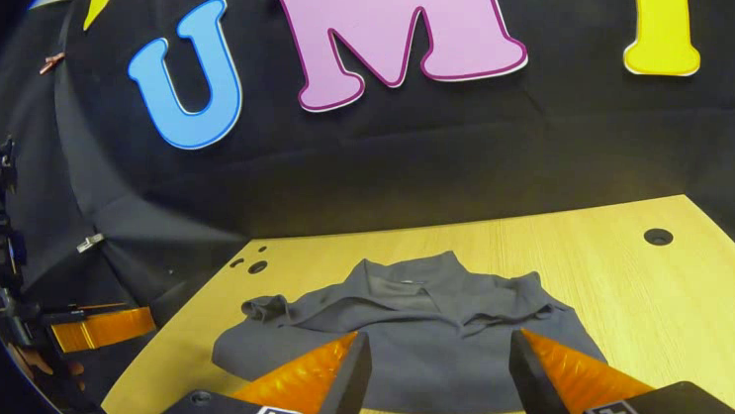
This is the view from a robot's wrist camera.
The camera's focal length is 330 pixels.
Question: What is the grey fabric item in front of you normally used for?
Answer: It is normally worn on the body as clothing.

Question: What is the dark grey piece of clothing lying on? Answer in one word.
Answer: Table

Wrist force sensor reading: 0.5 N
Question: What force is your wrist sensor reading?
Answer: It reads 0.5 N.

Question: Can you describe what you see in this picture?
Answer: A dark grey garment lies on a light wooden table between two gripper fingers with orange parts, in front of a black cloth backdrop with large colourful letters.

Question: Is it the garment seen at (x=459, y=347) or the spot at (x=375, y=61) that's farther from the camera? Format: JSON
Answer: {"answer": "spot at (x=375, y=61)"}

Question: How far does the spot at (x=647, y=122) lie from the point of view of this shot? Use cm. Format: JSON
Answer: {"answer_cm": 37.1}

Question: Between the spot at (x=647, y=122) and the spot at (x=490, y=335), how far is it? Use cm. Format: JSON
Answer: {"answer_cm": 48.2}

